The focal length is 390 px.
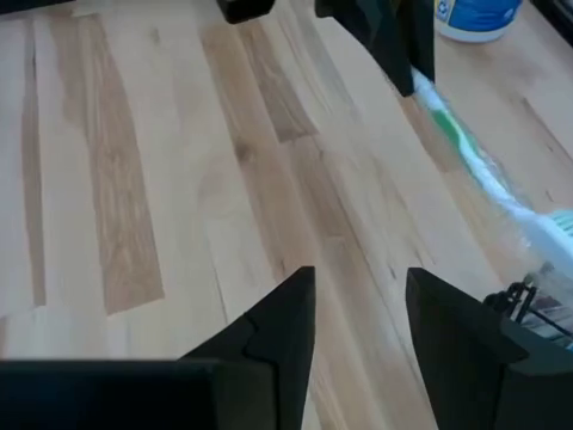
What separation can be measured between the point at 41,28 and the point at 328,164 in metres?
0.39

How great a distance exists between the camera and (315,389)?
28.0 centimetres

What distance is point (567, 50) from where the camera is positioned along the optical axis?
41.4 centimetres

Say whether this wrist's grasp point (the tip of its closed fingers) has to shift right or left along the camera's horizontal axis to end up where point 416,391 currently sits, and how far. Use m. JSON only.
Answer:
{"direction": "right", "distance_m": 0.073}

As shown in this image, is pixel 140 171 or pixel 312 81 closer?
pixel 140 171

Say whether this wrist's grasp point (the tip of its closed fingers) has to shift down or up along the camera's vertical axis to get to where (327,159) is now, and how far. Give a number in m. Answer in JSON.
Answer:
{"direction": "up", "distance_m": 0.072}

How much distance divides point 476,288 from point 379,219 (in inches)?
3.90

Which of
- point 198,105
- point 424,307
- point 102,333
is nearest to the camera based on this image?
point 424,307

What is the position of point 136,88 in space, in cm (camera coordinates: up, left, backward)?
(13.4, 15.7, -42.8)

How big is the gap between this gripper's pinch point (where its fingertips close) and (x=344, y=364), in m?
0.20

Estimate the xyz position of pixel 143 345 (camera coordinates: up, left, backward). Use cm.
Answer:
(-9.9, 10.7, -30.6)

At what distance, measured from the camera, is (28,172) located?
0.39 m

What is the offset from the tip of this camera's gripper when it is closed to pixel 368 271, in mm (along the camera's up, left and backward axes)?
(-28, -47, -209)

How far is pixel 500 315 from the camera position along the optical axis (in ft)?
0.23

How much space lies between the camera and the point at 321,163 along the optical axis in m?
0.37

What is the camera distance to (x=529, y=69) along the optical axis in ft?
1.33

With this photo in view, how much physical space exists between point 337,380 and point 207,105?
0.29m

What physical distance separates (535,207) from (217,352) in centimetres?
35.9

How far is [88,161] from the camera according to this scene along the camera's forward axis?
0.39m

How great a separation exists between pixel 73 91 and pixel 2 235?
0.17 meters

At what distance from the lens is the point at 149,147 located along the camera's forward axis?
0.39m

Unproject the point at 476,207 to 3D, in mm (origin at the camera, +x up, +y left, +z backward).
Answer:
(7, -173, -335)

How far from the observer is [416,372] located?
27.9 centimetres

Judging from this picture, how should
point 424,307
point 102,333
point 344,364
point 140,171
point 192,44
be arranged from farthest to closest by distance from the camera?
point 192,44
point 140,171
point 102,333
point 344,364
point 424,307

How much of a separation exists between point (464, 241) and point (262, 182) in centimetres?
18.9

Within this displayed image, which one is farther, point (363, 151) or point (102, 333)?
point (363, 151)

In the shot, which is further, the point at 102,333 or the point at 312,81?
the point at 312,81
